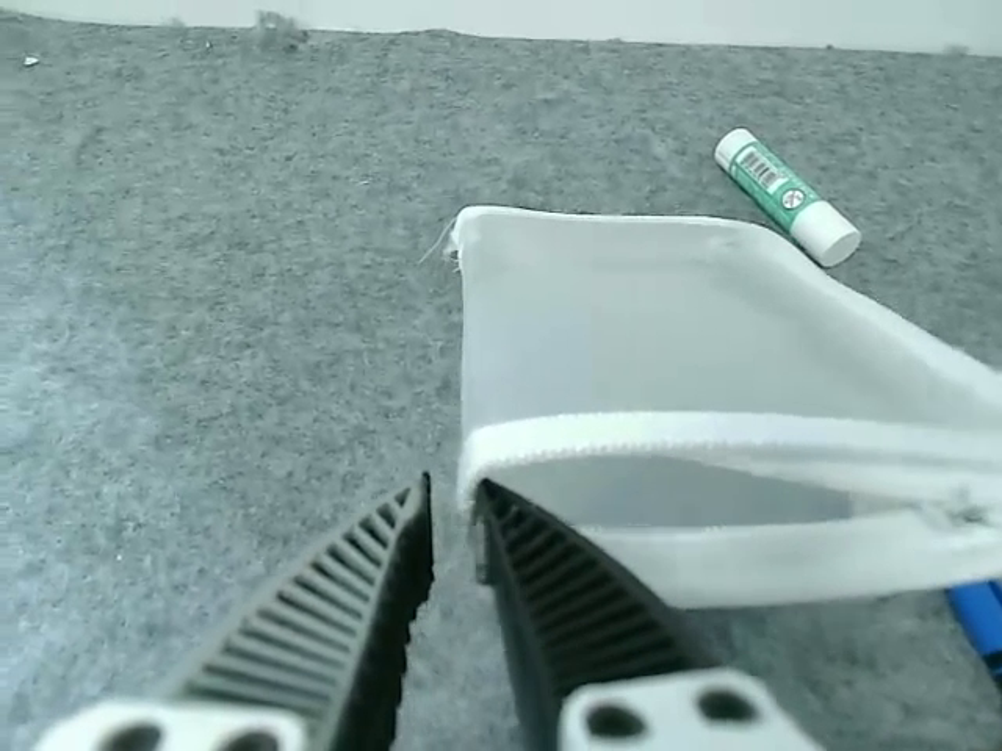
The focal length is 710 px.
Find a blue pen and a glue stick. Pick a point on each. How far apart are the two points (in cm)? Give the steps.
Blue pen: at (976, 603), depth ≈ 23.0 cm
Glue stick: at (830, 238), depth ≈ 34.4 cm
Gap across the image ≈ 14.1 cm
Depth gap = 34.4 − 23.0 = 11.4 cm
Total distance = √(gap across the image² + depth gap²) = √(14.1² + 11.4²) = 18.1 cm
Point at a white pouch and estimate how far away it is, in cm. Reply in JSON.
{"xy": [767, 441], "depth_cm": 14.1}
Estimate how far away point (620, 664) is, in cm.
8.2
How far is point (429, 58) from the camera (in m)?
0.450
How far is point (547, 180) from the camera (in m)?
0.385
